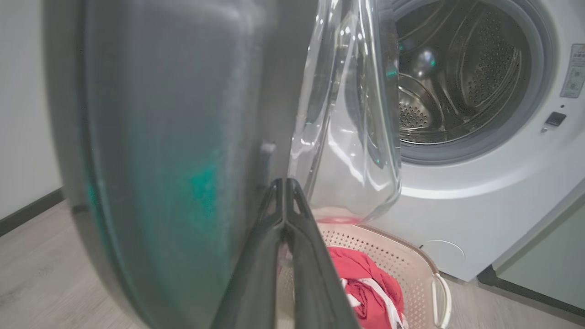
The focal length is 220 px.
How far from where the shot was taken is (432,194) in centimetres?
51.7

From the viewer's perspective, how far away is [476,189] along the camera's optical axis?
0.469m

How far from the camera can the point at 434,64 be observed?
0.700 m

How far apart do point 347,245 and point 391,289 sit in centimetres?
13.6

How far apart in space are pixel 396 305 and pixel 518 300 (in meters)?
0.418

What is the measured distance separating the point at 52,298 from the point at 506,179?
3.359 feet

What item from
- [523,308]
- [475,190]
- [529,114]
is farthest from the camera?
[523,308]

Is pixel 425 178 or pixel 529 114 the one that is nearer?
pixel 529 114

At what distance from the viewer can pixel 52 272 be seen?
528 millimetres

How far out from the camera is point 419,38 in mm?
677

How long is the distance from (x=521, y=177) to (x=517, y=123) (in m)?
0.109

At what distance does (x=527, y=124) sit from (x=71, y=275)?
41.05 inches

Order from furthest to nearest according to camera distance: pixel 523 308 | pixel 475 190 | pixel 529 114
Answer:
pixel 523 308, pixel 475 190, pixel 529 114

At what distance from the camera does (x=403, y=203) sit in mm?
550

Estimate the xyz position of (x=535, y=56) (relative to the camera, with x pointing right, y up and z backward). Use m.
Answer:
(0.389, 0.160, -0.333)

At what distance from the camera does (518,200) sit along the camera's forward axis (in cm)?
43.2

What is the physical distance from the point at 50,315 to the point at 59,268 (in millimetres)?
124

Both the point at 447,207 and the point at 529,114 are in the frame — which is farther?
the point at 447,207

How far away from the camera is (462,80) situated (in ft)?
2.225

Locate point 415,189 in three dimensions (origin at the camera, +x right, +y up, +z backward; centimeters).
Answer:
(29.9, -7.6, -53.7)

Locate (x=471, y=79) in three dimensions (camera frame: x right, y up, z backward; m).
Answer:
(0.549, 0.237, -0.664)

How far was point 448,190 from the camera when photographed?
1.648 feet

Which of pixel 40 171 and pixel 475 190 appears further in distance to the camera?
pixel 40 171
